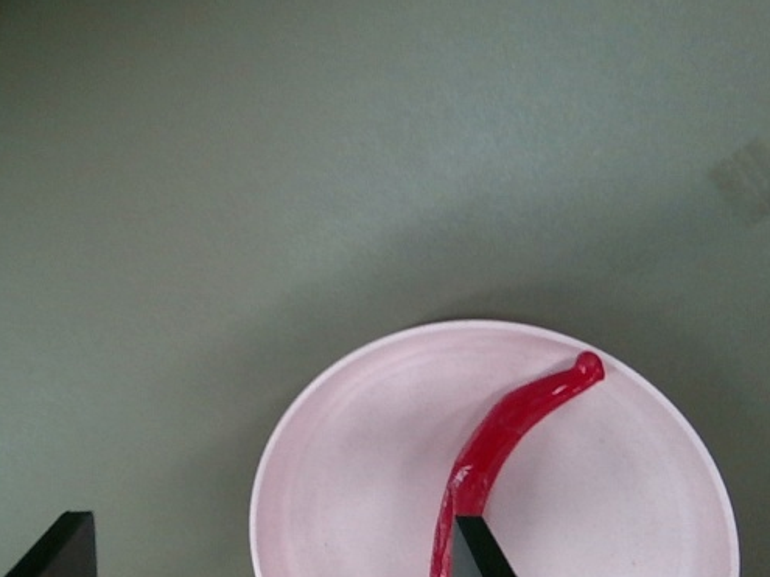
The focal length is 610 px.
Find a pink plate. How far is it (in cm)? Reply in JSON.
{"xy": [609, 510], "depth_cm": 25.5}
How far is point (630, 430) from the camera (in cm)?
24.6
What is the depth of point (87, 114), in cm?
29.0
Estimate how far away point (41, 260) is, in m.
0.31
